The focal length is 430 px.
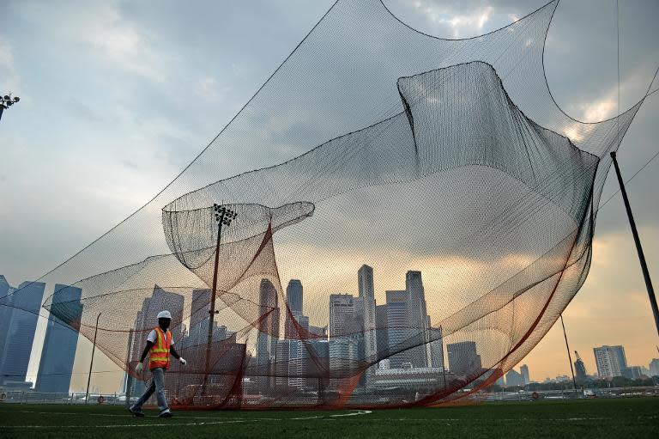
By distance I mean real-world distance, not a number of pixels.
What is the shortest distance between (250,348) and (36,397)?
39157 millimetres

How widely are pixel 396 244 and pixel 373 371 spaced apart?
188 inches

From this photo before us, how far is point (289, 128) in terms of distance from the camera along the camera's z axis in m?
8.71

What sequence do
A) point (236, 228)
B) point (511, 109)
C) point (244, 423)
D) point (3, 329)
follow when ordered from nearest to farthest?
point (244, 423)
point (511, 109)
point (236, 228)
point (3, 329)

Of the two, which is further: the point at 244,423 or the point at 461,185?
the point at 461,185

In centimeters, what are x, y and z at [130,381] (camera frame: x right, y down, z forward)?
(-853, 693, 1836)

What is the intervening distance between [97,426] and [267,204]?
5.77 m

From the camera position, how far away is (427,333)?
1001 centimetres

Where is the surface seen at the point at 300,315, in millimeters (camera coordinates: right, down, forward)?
(-722, 2413, 10734)

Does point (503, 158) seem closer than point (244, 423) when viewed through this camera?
No

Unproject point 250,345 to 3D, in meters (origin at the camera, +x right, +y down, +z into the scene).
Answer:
(-2.15, 3.41, 11.55)

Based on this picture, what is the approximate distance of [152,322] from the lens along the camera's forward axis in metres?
12.6

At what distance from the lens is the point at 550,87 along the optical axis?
29.8ft

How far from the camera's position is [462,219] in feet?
29.4

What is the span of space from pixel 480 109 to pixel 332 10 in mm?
3507

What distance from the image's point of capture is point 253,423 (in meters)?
6.04

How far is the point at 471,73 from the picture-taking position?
827cm

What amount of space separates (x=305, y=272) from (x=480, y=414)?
15.5 feet

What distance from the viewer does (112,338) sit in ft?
41.2

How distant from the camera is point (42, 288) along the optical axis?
476 inches

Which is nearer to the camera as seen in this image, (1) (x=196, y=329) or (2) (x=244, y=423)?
(2) (x=244, y=423)

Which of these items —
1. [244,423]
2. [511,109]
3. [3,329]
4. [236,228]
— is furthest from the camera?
[3,329]

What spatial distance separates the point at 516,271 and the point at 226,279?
290 inches
